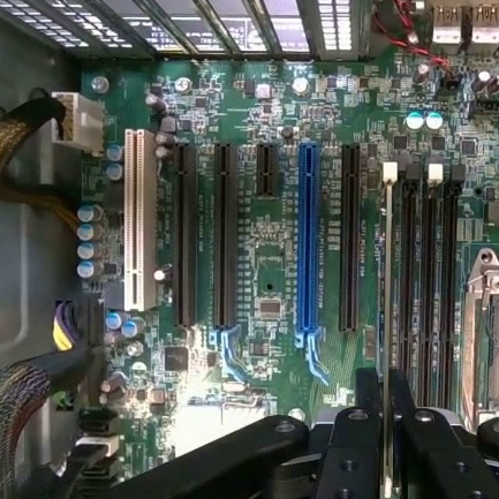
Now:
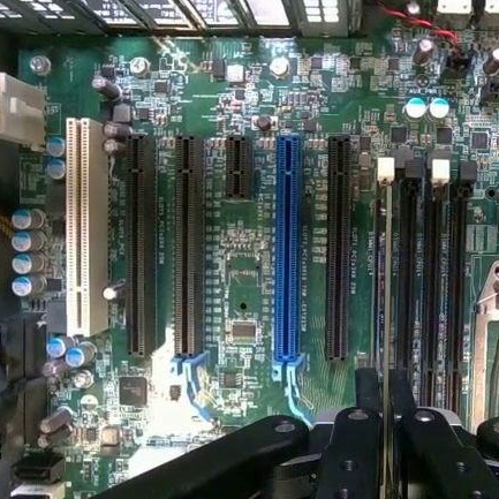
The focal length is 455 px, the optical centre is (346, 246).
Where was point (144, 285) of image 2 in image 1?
[188, 268]
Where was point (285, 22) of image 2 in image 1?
[305, 49]
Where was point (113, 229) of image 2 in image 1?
[160, 222]
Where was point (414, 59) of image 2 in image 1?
[413, 79]
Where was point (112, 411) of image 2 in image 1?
[158, 376]
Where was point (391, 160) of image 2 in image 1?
[394, 164]
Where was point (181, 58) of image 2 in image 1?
[217, 78]
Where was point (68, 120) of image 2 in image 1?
[126, 131]
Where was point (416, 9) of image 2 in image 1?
[415, 39]
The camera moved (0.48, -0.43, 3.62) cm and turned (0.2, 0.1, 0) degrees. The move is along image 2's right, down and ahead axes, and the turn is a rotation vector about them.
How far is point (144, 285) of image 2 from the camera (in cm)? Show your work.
In image 1: (188, 268)
Lens distortion: small
Without the rotation = (188, 268) rotated by (-0.2, -0.1, 0) degrees = (187, 270)
Disparity in x = 187 - 144 = 43 px
Pixels from centre = 187 - 346 = -159 px
Depth = (focal length · move right - pixels from centre · move ahead) / disparity = (455 · 0.48 - (-159) · 3.62) / 43 = (218.4 - (-575.58)) / 43 = 793.98 / 43 = 18.5 cm
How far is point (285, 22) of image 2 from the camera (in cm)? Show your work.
In image 1: (305, 49)
Lens distortion: small
Without the rotation = (305, 49) rotated by (-0.2, -0.1, 0) degrees = (304, 51)
Disparity in y = 51 - 22 = 29 px
Pixels from centre = 51 - 246 = -195 px
Depth = (focal length · move down - pixels from centre · move ahead) / disparity = (455 · (-0.43) - (-195) · 3.62) / 29 = (-195.65 - (-705.9)) / 29 = 510.25 / 29 = 17.6 cm
